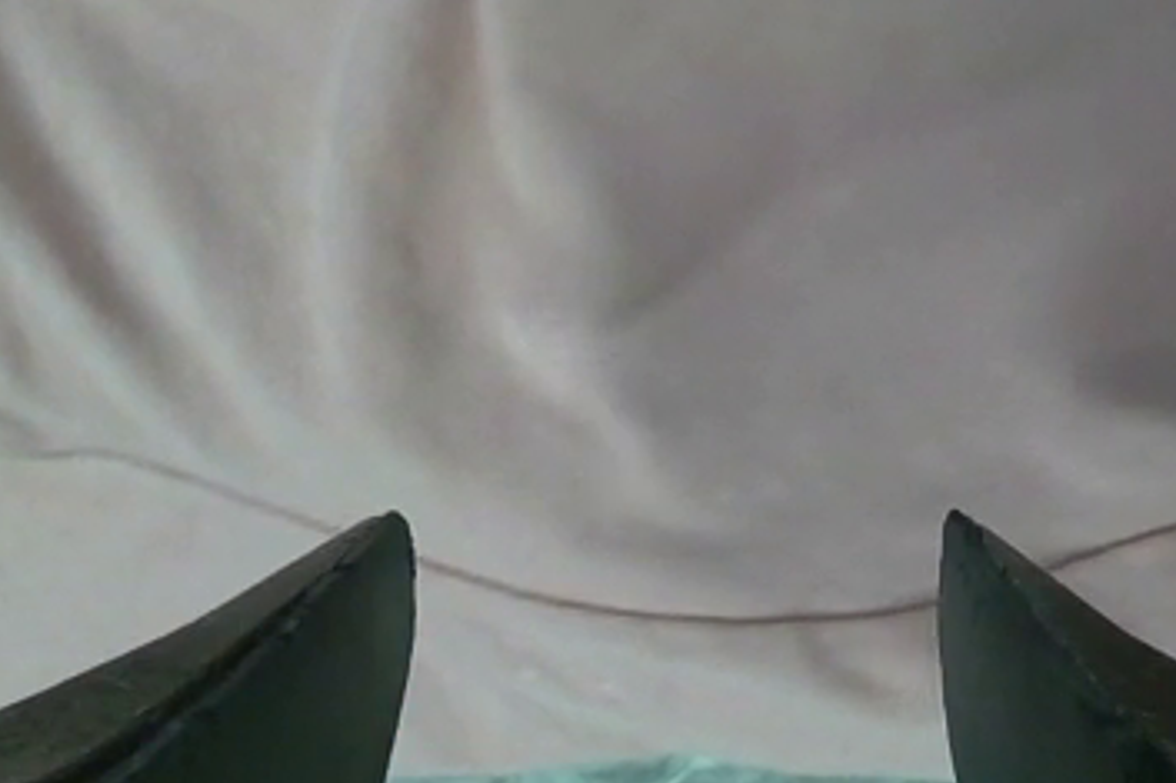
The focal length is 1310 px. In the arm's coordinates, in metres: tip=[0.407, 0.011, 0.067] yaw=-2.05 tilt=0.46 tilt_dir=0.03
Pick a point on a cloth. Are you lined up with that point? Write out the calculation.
Cloth: at (671, 98)
Going straight down, the gripper lands at: (770, 351)
Gap right in the picture ≈ -0.014 m
Gap up in the picture ≈ 0.038 m
Picture right, in the arm's axes = (cos(yaw), sin(yaw)) = (cos(-2.05), sin(-2.05)) = (-0.461, -0.887)
Picture up, in the arm's axes = (-sin(yaw), cos(yaw)) = (0.887, -0.461)
Move = gap right × picture right + gap up × picture up = -0.014 × (-0.461, -0.887) + 0.038 × (0.887, -0.461) = (0.040, -0.005) m
New position = tip + move = (0.407, 0.011) + (0.040, -0.005) = (0.447, 0.006) m
Distance to move = √(0.040² + (-0.005)²) = 0.040 m
Lined up (within 0.02 m)? 0.040 ≥ 0.02, so no
